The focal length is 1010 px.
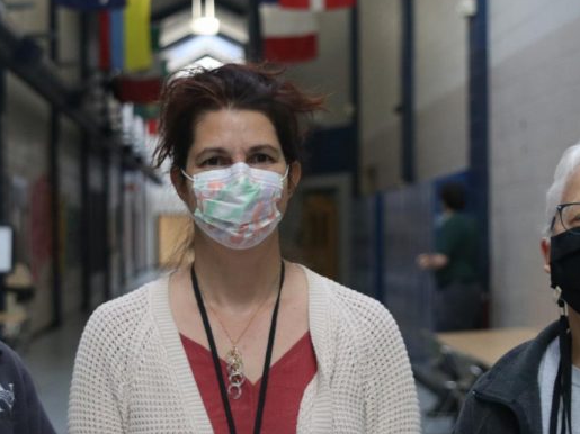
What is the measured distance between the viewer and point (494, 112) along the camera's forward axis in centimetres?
827

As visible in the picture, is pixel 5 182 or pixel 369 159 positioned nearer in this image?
pixel 5 182

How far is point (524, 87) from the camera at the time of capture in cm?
756

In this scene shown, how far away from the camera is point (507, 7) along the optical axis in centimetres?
801

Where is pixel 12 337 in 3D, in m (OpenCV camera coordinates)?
(-2.24, 0.98, 8.01)

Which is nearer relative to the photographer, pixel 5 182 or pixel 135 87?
pixel 5 182

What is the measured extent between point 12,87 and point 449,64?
6.30 metres

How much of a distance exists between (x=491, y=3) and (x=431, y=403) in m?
3.32

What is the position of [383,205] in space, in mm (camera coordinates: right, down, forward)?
(1002, -125, 10913)

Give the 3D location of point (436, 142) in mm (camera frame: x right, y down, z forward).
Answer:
(1496, -765, 10453)

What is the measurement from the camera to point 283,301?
1.86m

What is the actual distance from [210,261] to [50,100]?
39.0 ft

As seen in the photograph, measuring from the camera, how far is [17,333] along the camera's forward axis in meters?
8.51

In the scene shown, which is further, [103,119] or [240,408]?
[103,119]

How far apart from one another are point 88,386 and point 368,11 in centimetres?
1314

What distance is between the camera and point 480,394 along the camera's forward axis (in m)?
1.70

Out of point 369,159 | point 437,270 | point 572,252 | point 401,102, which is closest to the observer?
point 572,252

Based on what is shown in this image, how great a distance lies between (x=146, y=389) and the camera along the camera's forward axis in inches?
67.8

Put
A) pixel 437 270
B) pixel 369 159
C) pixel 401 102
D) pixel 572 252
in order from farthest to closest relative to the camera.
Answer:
pixel 369 159
pixel 401 102
pixel 437 270
pixel 572 252

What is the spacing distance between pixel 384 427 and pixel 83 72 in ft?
52.8

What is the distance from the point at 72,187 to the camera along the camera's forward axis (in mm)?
18333

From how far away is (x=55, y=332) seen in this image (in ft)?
47.9

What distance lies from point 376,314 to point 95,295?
19.6 metres
